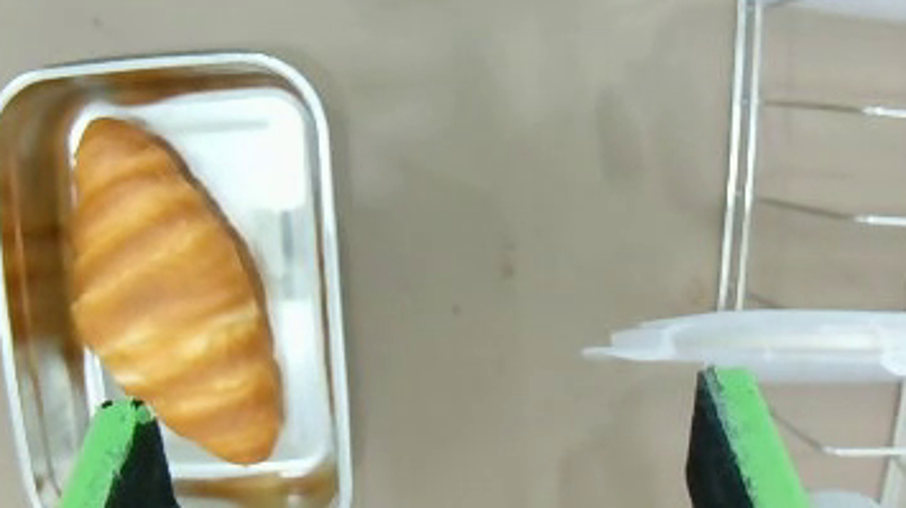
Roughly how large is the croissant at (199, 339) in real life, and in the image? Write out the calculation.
Real size ≈ 13.0 cm
Edge pixels: (74, 173), (275, 441)
Size in pixels = sqrt((275 - 74)^2 + (441 - 173)^2) = 335 px
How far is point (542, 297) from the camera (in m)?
0.369
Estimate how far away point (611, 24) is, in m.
0.357
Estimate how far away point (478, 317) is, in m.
0.370
